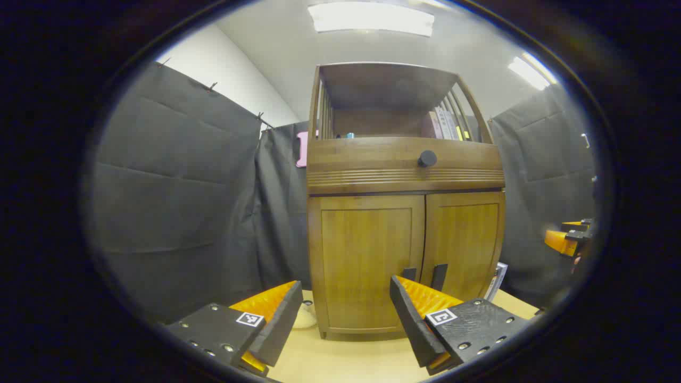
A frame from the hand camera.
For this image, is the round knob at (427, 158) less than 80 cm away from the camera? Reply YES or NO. YES
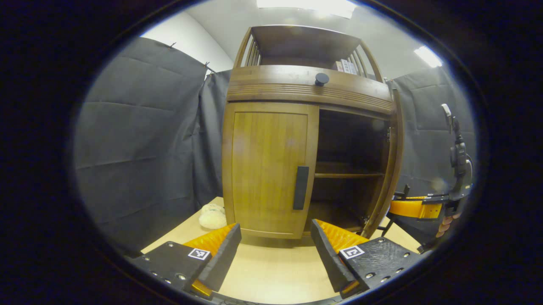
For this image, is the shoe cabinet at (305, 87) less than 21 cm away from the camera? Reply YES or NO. NO
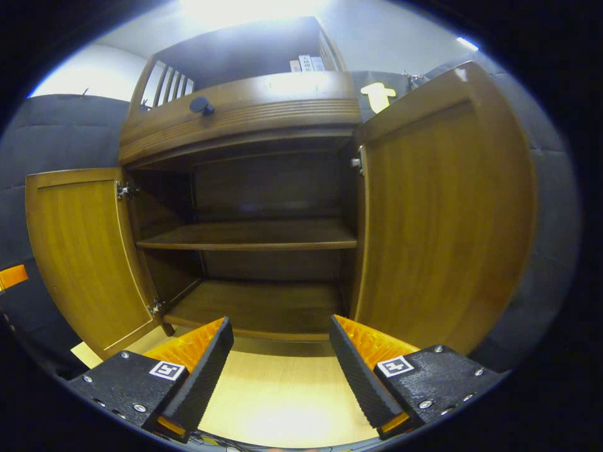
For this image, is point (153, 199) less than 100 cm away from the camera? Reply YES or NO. YES
